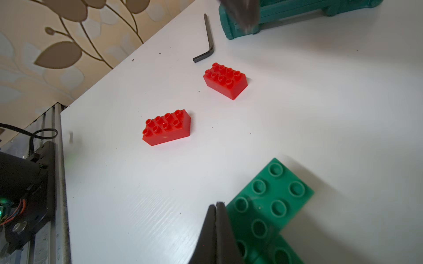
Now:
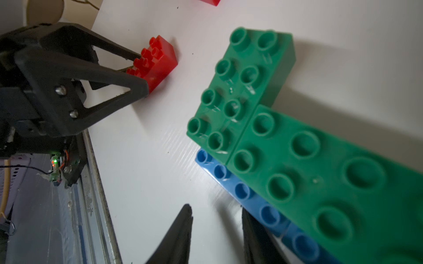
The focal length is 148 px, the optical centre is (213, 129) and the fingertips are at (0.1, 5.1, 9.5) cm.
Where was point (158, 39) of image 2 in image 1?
[182, 112]
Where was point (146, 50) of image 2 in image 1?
[170, 115]
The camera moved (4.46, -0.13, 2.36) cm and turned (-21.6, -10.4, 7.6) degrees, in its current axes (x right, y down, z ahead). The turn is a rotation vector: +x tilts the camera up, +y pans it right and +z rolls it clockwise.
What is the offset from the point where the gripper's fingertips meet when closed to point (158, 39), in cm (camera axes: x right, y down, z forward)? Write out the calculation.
Match in image 1: (182, 112)
Lens distortion: small
With the camera's turn undone = (182, 112) rotated by (21.6, 10.4, -7.6) degrees = (201, 54)
Shift in x = 201 - 158 = 43 px
Pixels from centre = 201 - 213 = -12 px
Depth = (focal length * move right - pixels from centre * move ahead) / shift = (148 * 4.46 - (-12) * 2.36) / 43 = (660.08 - (-28.32)) / 43 = 688.4 / 43 = 16.0 cm
Right of the camera ≈ -6.0 cm
Down from the camera ≈ -9.1 cm
From the fingertips = (right, down, depth) - fingertips = (-6.0, -9.1, 16.0) - (0.1, 5.1, 9.5) = (-6.1, -14.2, 6.5) cm
Between the fingers? no
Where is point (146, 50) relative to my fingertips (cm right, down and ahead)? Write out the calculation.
Match in image 1: (170, 115)
Lens distortion: small
With the camera's turn undone = (170, 115) rotated by (21.6, 10.4, -7.6) degrees = (190, 60)
Shift in x = 190 - 146 = 44 px
Pixels from centre = 190 - 213 = -23 px
Depth = (focal length * move right - pixels from centre * move ahead) / shift = (148 * 4.46 - (-23) * 2.36) / 44 = (660.08 - (-54.28)) / 44 = 714.36 / 44 = 16.2 cm
Right of the camera ≈ -7.3 cm
Down from the camera ≈ -8.2 cm
From the fingertips = (right, down, depth) - fingertips = (-7.3, -8.2, 16.2) - (0.1, 5.1, 9.5) = (-7.4, -13.3, 6.7) cm
Between the fingers? no
